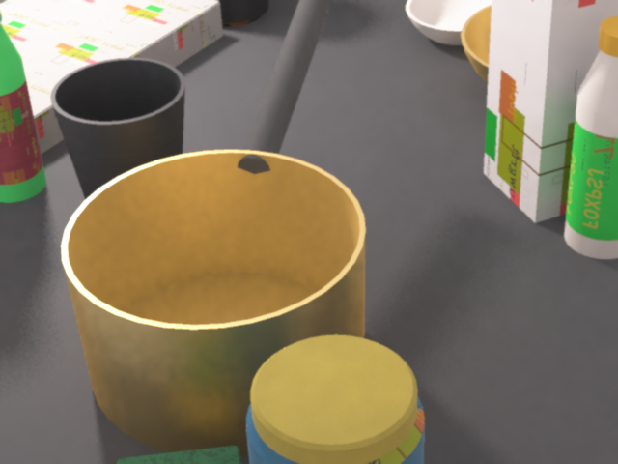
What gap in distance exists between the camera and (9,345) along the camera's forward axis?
0.774 metres

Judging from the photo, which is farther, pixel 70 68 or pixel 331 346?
pixel 70 68

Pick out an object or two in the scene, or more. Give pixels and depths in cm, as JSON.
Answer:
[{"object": "pot", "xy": [213, 271], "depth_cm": 81.5}]

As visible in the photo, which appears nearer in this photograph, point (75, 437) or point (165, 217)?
point (75, 437)

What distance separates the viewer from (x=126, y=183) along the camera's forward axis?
75.2cm

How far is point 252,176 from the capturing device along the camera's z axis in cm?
77.4

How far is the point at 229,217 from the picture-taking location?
793 millimetres

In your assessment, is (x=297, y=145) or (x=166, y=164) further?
(x=297, y=145)

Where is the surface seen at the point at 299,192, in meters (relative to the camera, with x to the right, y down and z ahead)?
(-0.006, -0.024, 0.765)

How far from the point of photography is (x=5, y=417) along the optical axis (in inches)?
28.43

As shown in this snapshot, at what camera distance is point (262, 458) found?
0.576 meters

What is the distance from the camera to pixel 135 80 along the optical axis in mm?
865

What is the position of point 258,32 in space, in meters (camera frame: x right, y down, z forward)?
(-0.045, -0.177, 1.105)

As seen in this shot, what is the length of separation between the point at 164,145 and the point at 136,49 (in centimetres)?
22.4

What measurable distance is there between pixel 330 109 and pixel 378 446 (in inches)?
18.62

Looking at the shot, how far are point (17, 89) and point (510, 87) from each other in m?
0.336

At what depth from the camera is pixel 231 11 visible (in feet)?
3.615

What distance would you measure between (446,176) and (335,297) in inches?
10.60
